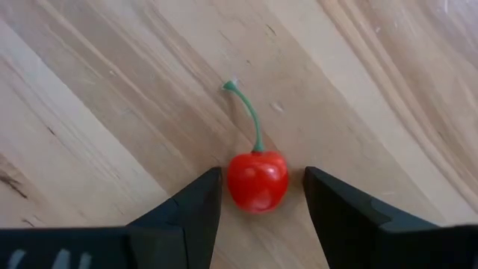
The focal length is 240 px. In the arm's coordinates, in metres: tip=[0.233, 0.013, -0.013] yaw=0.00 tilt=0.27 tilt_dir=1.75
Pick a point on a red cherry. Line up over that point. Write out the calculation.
Red cherry: pixel (258, 179)
Going straight down, the gripper lands at: (266, 177)
Error right in the image ~ -0.004 m
Error up in the image ~ 0.003 m
Image right, in the arm's axes = (cos(yaw), sin(yaw)) = (cos(0.00), sin(0.00)) = (1.000, 0.000)
Image up, in the arm's axes = (-sin(yaw), cos(yaw)) = (0.000, 1.000)
Move = error right * image right + error up * image up = -0.004 * (1.000, 0.000) + 0.003 * (0.000, 1.000) = (-0.004, 0.003) m
Target = tip + move = (0.233, 0.013) + (-0.004, 0.003) = (0.229, 0.016) m
Distance to move = sqrt((-0.004)**2 + 0.003**2) = 0.005 m
Already lined up (within 0.02 m)? 0.005 < 0.02, so yes
